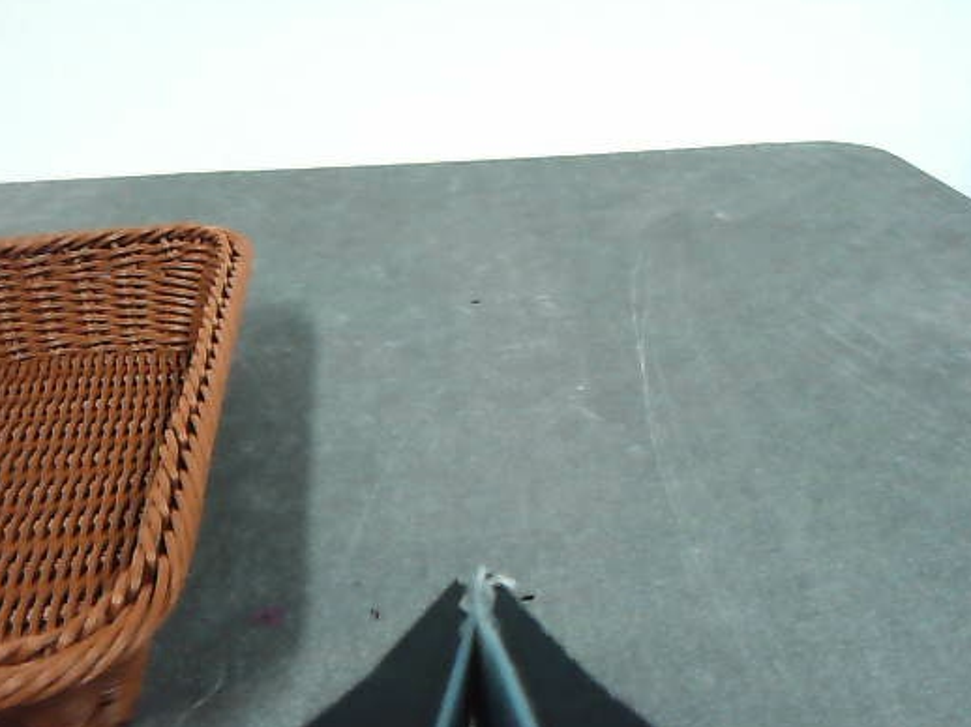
From the end effector fingertips to the basket at pixel <51, 368> it is 354 mm.
